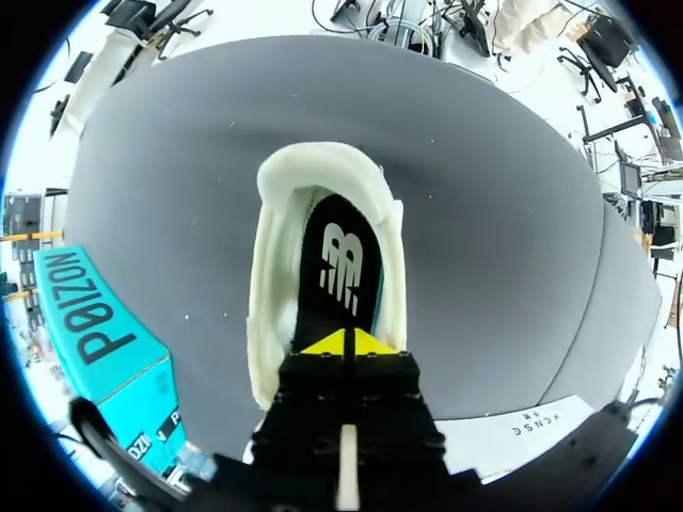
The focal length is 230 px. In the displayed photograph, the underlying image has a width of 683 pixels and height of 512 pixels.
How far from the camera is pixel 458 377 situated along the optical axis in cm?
19.0

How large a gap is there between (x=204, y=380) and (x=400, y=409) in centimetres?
27.4

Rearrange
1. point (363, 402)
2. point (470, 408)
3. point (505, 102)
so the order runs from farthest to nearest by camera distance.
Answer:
point (470, 408) → point (505, 102) → point (363, 402)

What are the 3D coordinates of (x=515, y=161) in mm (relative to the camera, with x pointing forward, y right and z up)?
(168, 173, 91)

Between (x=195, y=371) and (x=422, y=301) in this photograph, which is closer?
(x=422, y=301)

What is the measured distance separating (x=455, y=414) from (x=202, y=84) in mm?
512

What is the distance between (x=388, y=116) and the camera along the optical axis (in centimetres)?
17.3

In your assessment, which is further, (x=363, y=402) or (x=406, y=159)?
(x=406, y=159)

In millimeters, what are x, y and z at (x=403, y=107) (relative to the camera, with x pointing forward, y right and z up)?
(171, 53, 132)

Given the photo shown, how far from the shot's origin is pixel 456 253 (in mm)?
180

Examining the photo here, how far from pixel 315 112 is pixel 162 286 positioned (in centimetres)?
25.7

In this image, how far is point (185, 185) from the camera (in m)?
0.188

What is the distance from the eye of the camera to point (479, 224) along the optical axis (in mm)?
176

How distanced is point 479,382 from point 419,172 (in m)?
0.234

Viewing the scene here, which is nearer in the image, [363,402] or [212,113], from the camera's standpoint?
[363,402]

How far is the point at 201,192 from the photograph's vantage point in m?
0.188

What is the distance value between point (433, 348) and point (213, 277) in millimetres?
224

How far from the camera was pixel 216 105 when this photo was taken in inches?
7.08

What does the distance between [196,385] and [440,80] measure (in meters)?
0.466

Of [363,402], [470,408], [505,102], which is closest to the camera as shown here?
[363,402]

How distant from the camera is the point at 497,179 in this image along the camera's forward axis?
171 mm

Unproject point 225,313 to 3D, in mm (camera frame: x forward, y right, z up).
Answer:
(197, -121, -62)

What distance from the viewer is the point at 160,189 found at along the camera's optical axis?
0.627 ft
